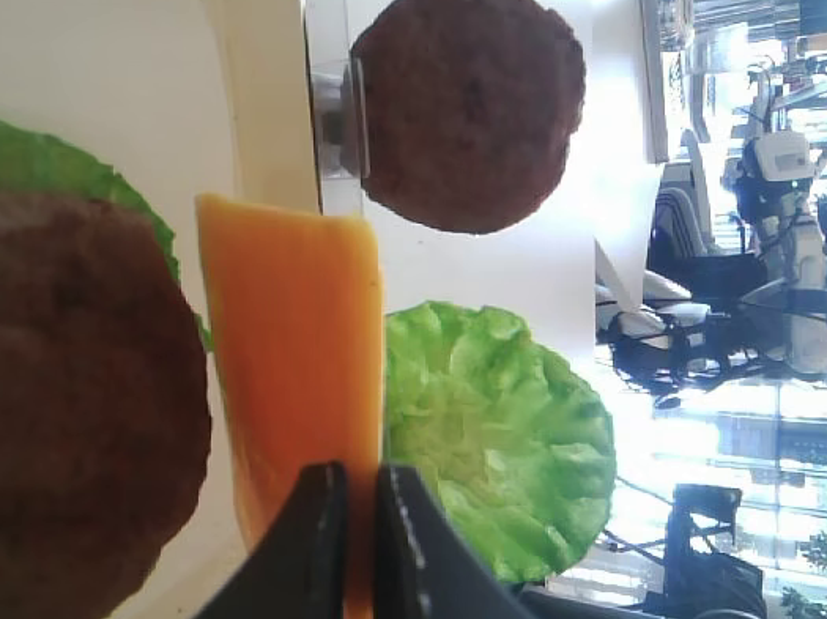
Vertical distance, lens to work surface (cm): 16
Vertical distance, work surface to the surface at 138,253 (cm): 4
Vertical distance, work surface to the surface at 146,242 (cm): 4
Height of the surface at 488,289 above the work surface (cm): 0
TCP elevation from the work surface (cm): 10
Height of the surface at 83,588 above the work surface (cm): 4
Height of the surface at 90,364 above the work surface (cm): 4
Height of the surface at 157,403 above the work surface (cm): 4
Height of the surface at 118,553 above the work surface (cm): 4
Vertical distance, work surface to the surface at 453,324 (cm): 5
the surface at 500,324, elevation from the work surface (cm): 6
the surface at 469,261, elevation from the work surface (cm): 0
